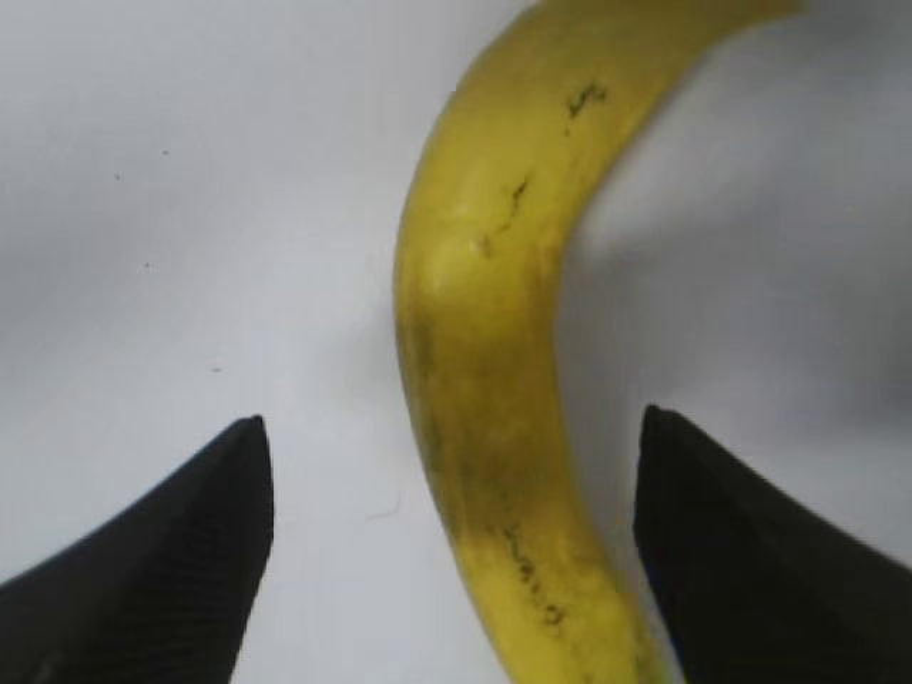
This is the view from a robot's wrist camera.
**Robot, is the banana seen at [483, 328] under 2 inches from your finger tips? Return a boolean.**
true

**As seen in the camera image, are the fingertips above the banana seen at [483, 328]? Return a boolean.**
false

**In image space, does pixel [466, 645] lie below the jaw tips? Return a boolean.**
true

